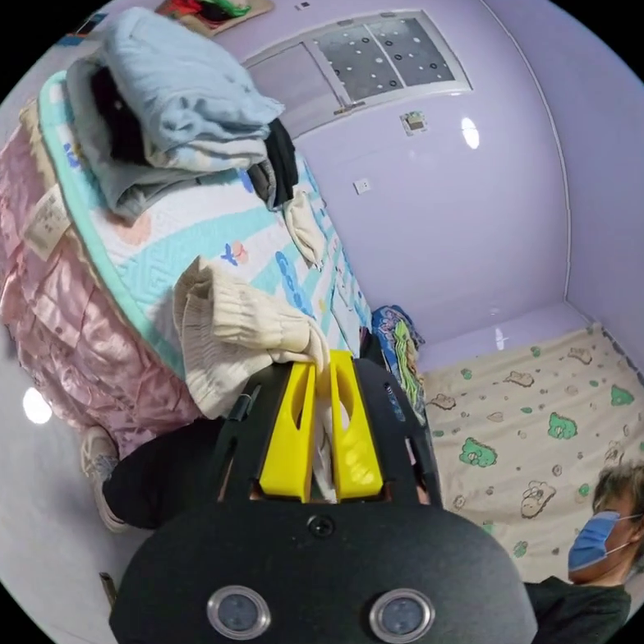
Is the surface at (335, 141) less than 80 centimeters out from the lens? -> no
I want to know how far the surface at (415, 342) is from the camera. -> roughly 247 centimeters
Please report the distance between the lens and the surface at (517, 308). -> roughly 224 centimeters
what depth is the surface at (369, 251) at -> roughly 220 centimeters
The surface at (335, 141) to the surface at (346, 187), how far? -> roughly 44 centimeters
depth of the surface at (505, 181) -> roughly 156 centimeters
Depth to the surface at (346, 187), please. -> roughly 190 centimeters
